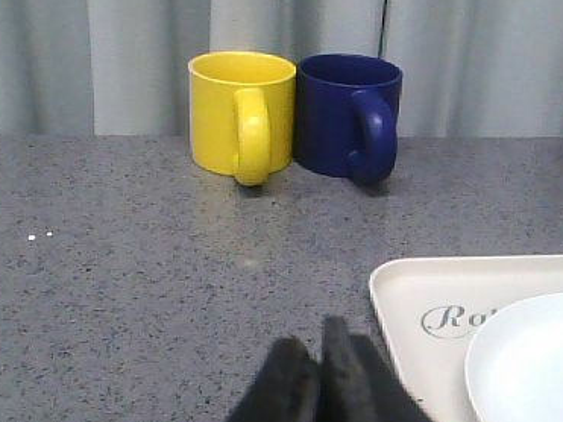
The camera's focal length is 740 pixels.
Need depth of point (311, 327) from the camera. In meters, please.
It's 0.437 m away.
Need depth of point (41, 100) from the camera. In meters, please.
It's 0.695 m away.
Need depth of point (522, 58) from the camera. In meters, please.
It's 0.682 m away.
Need depth of point (73, 386) from the camera. In meters, please.
It's 0.387 m away.
Need depth of point (69, 90) from the camera. In meters, please.
It's 0.691 m away.
Need depth of point (380, 283) from the camera. In meters, please.
It's 0.470 m away.
So is point (279, 280) further from the camera than 0.2 m, would you say?
yes
